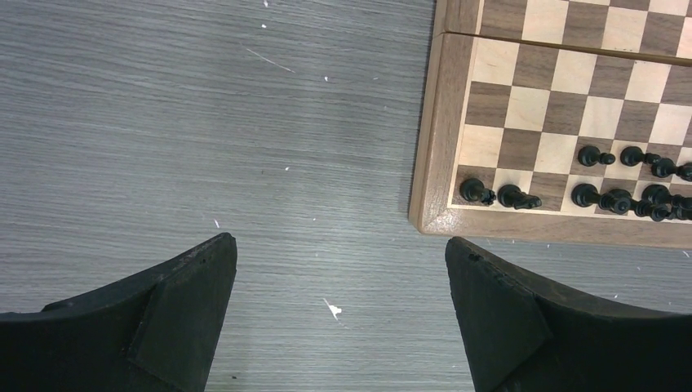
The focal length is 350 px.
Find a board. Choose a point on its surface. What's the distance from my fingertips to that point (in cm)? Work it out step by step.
Where the fingertips would meet: pixel (339, 240), depth ≈ 14.9 cm
Board: pixel (527, 101), depth ≈ 25.3 cm
Forward = object depth − fingertip depth = 25.3 − 14.9 = 10.4 cm
Right of the fingertips ≈ 13.4 cm
Down from the fingertips ≈ -8.8 cm
Distance = √(forward² + right² + down²) = √(10.4² + 13.4² + (-8.8)²) = 19.1 cm
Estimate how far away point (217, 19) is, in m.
0.24
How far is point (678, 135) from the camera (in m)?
0.27
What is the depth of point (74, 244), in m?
0.27
